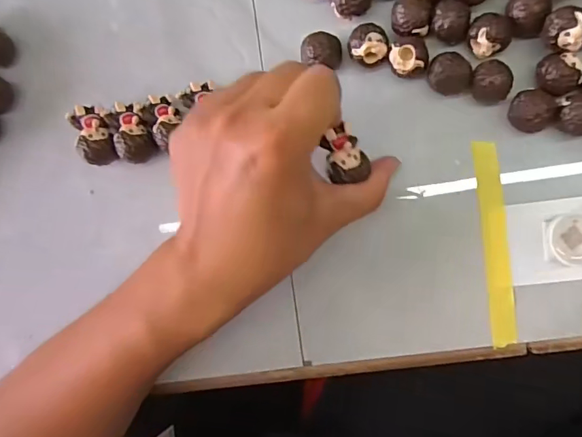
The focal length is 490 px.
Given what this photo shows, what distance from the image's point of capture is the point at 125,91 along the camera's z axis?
0.339 m

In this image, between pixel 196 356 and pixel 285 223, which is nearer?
pixel 285 223

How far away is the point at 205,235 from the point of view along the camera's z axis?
10.06 inches

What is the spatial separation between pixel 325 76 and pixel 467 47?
0.117 meters

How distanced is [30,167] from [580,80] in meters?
0.360

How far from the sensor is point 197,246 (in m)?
0.257

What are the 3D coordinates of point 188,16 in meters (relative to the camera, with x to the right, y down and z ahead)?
(-0.070, -0.140, 0.339)

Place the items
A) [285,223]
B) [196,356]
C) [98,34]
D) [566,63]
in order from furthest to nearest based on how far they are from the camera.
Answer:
[98,34] → [196,356] → [566,63] → [285,223]

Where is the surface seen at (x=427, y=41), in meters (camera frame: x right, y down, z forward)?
(0.086, -0.111, 0.297)

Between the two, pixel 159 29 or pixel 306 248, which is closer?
pixel 306 248

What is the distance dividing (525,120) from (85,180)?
0.289 meters

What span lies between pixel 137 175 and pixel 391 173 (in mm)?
178

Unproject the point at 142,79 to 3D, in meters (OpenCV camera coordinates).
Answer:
(-0.101, -0.095, 0.339)

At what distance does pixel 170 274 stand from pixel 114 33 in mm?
192

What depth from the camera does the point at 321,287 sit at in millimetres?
328

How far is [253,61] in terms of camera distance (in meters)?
0.328

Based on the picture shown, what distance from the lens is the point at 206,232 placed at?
25.6 centimetres

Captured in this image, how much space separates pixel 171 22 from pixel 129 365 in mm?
227

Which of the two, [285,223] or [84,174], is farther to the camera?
[84,174]

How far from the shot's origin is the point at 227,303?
0.254 meters

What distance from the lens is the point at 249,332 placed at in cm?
31.9

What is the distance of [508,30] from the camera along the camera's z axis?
0.276 metres

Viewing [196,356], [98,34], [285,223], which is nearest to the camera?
[285,223]
